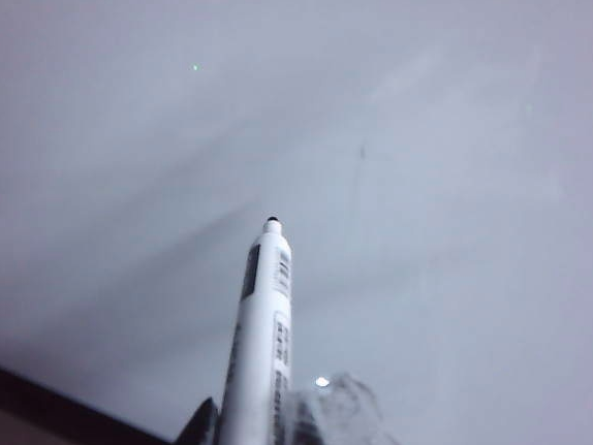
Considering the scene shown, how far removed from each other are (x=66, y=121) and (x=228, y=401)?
0.257 m

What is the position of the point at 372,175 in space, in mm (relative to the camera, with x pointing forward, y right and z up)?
(239, 39, 24)

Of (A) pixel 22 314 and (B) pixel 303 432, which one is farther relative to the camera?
(A) pixel 22 314

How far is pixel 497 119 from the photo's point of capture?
0.670ft

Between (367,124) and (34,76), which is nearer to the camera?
(367,124)

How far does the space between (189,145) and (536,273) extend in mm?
198

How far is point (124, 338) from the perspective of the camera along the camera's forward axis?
40.3 cm

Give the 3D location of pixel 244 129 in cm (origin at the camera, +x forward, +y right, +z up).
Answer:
(25.2, -2.8, 5.0)

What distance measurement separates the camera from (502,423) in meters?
0.296

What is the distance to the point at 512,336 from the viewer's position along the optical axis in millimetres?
259

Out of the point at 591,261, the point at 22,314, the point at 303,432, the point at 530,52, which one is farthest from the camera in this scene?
the point at 22,314

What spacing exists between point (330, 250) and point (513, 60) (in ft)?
0.443

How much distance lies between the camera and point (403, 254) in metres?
0.257

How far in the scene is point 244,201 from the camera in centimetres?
27.8

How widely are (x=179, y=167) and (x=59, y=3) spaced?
0.106 meters

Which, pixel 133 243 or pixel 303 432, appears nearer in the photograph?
pixel 303 432

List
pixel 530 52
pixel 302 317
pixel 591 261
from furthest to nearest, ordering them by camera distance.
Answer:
pixel 302 317 > pixel 591 261 > pixel 530 52

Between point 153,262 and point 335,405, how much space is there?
27.1cm

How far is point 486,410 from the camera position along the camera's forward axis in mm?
295

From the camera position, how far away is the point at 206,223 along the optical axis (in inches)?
11.73

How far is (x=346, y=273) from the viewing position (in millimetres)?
278

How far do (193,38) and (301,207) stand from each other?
10.3 centimetres

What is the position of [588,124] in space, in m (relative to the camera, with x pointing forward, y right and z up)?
(0.192, 0.119, 0.040)
